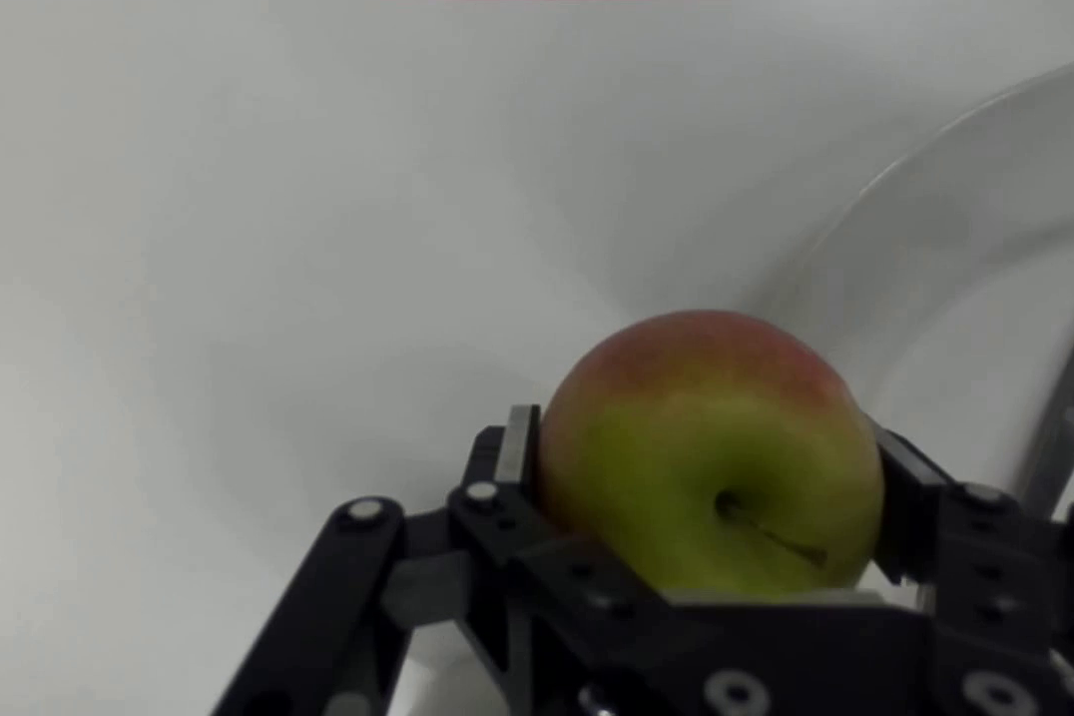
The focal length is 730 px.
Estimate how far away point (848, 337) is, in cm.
21.1
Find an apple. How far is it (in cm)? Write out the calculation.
Location: (696, 426)
Endpoints: (540, 447), (879, 462)
Size in the image = √((879 − 540)² + (462 − 447)²) = 339 px
Real size ≈ 6.2 cm
Distance = focal length × real size / size in the image = 730 × 6.2 / 339 = 13.4 cm
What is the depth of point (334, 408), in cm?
23.0
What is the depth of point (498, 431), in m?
0.157
